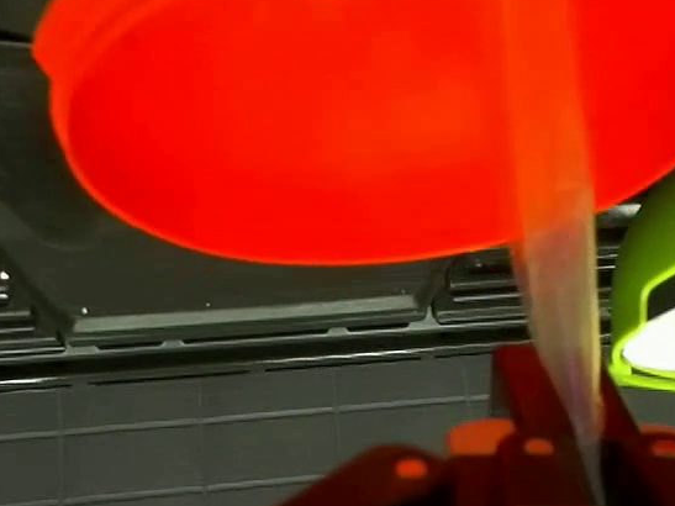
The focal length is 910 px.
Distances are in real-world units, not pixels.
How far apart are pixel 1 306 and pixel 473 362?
0.33 metres

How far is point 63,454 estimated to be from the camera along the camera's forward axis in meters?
0.64

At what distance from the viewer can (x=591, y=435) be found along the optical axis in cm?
13.5

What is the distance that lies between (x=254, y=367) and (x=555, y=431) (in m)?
0.52

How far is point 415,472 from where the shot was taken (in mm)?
116

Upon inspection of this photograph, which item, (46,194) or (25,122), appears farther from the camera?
(46,194)

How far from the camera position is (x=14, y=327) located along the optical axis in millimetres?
561

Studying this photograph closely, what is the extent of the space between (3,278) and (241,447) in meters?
0.24

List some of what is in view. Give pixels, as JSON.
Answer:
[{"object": "orange pot", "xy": [356, 106]}]

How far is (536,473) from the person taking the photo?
0.12 m

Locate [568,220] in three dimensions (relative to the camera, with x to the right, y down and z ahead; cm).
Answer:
(3.8, -0.5, 14.7)

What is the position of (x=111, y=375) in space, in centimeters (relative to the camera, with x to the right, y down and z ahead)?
(-15.5, 8.5, 63.0)

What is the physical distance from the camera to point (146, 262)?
473 millimetres

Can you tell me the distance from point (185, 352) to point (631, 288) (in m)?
0.35

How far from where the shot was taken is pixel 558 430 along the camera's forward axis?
0.431ft

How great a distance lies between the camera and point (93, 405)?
0.65 meters

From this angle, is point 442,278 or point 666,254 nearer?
point 666,254

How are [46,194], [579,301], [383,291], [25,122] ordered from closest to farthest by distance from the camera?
[579,301] < [25,122] < [46,194] < [383,291]
